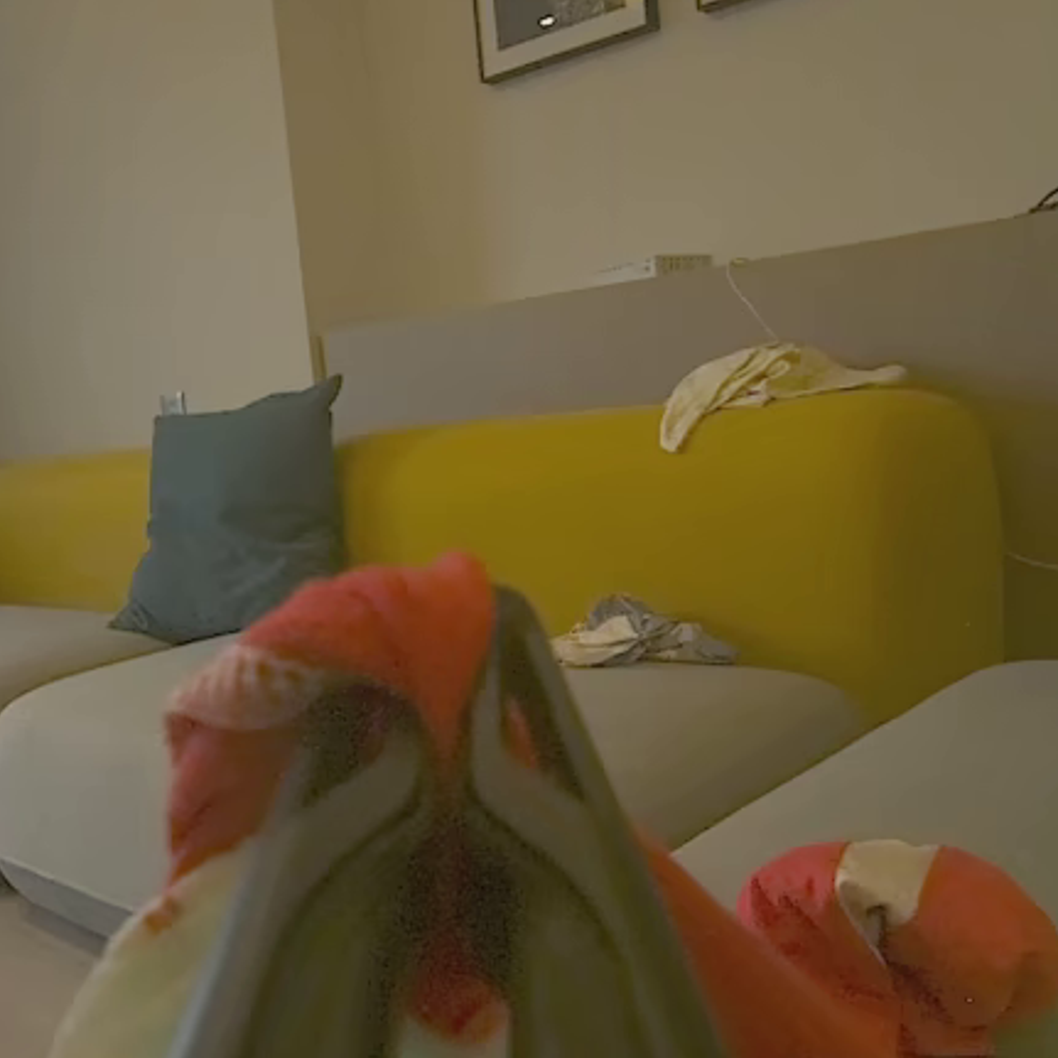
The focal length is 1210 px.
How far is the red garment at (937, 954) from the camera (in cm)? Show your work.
Real size ~ 12.0 cm
Edge pixels: (813, 844), (1013, 1022)
Size in the image = sqrt((1013 - 813)**2 + (1022 - 844)**2) = 268 px
Distance from the camera = focal length * real size / size in the image = 1210 * 12.0 / 268 = 54.2 cm
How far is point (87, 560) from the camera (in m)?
2.474
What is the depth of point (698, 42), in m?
2.108
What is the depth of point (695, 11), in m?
2.101
